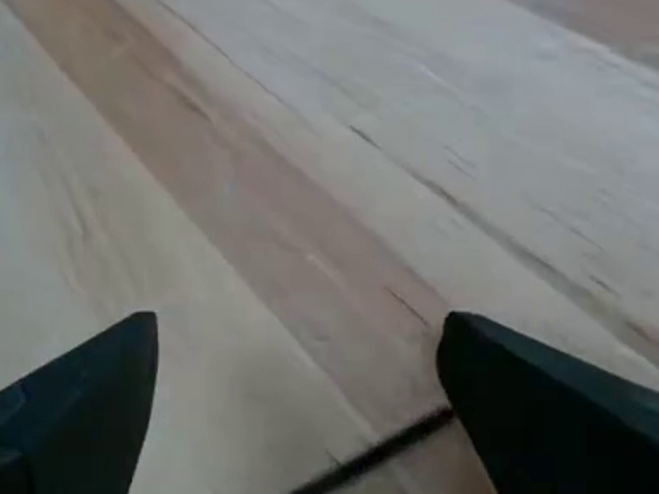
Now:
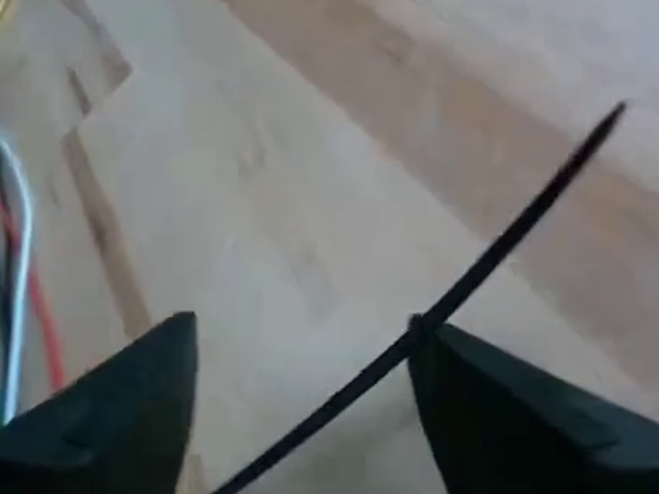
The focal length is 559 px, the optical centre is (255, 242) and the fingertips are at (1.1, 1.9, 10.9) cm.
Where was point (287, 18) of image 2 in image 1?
[95, 59]
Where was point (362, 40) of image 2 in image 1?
[167, 90]
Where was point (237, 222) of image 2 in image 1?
[69, 303]
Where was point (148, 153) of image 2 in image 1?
out of view
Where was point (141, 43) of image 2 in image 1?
out of view
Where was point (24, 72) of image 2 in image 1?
out of view
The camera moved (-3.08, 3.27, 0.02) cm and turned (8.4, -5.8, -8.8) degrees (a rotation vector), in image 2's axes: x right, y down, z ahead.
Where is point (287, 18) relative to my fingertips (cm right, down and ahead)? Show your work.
In image 1: (95, 59)
Lens distortion: small
With the camera's turn undone = (95, 59) rotated by (-8.4, 5.8, 8.8) degrees = (181, 132)
Shift in y = 132 - 18 = 114 px
Pixels from centre = 132 - 242 = -110 px
Depth = (focal length * move down - pixels from centre * move ahead) / shift = (559 * 3.27 - (-110) * 0.02) / 114 = (1827.93 - (-2.2)) / 114 = 1830.13 / 114 = 16.1 cm
Right of the camera = (x - centre x) * depth / focal length = (287 - 255) * 16.1 / 559 = 0.9 cm
Down from the camera = (y - centre y) * depth / focal length = (18 - 242) * 16.1 / 559 = -6.5 cm
Offset = (right, down, depth) - fingertips = (0.9, -6.5, 16.1) - (1.1, 1.9, 10.9) = (-0.2, -8.4, 5.2) cm
Between the fingers? no
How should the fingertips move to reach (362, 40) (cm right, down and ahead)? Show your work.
In image 1: (167, 90)
Lens distortion: small
With the camera's turn undone = (167, 90) rotated by (-8.4, 5.8, 8.8) degrees = (243, 169)
Shift in y = 169 - 40 = 129 px
Pixels from centre = 169 - 242 = -73 px
Depth = (focal length * move down - pixels from centre * move ahead) / shift = (559 * 3.27 - (-73) * 0.02) / 129 = (1827.93 - (-1.46)) / 129 = 1829.39 / 129 = 14.2 cm
Right of the camera = (x - centre x) * depth / focal length = (362 - 255) * 14.2 / 559 = 2.7 cm
Down from the camera = (y - centre y) * depth / focal length = (40 - 242) * 14.2 / 559 = -5.1 cm
Offset = (right, down, depth) - fingertips = (2.7, -5.1, 14.2) - (1.1, 1.9, 10.9) = (1.6, -7.0, 3.3) cm
Between the fingers? no
